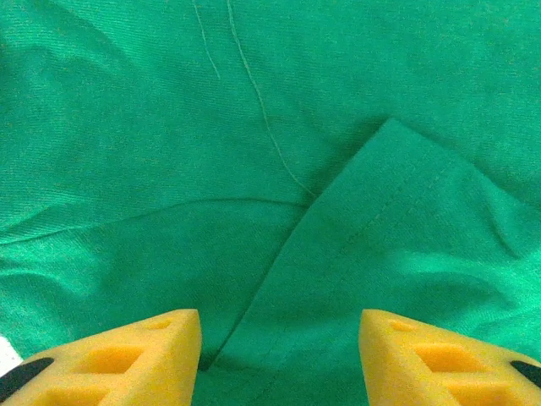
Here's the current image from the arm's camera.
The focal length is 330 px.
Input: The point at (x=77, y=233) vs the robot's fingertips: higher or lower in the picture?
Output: The point at (x=77, y=233) is higher in the picture.
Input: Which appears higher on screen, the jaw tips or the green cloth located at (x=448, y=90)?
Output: In the 2D image, the green cloth located at (x=448, y=90) appears higher than the jaw tips.
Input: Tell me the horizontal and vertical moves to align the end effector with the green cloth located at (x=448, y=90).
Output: Move 5.1 cm to the right and 5.9 cm up.
